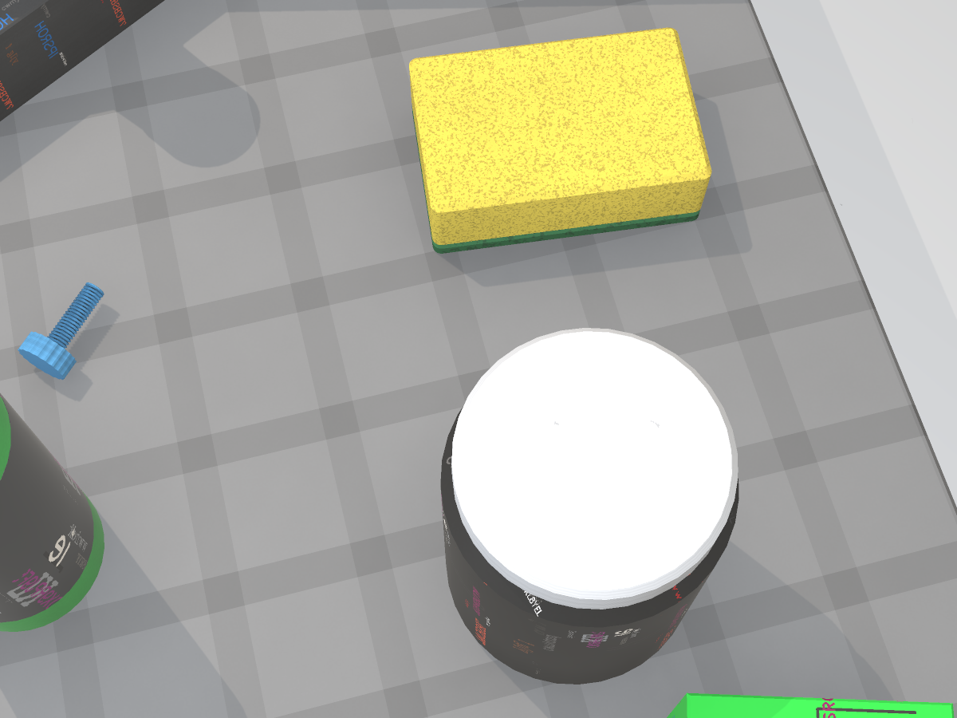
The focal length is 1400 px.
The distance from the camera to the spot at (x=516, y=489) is 0.377 m.
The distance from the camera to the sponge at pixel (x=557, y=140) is 0.511 m.
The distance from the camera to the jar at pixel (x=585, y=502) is 0.375 m.
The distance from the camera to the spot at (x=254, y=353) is 0.516 m.
